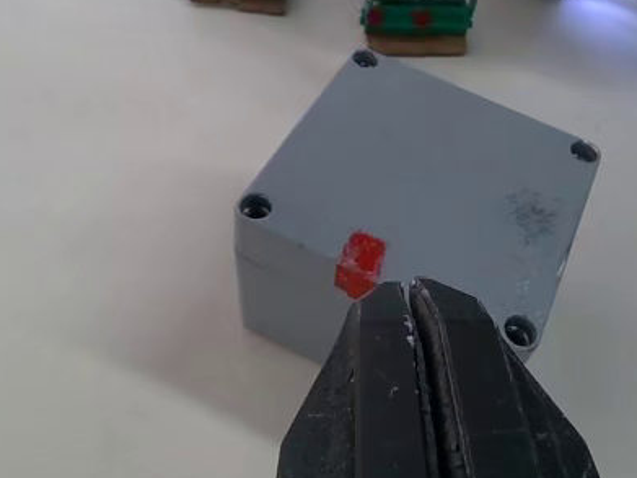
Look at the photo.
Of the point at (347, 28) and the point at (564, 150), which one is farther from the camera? point at (347, 28)
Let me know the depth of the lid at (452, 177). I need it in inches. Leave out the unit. 6.2
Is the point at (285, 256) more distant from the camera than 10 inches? No.
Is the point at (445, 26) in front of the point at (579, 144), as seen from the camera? No.
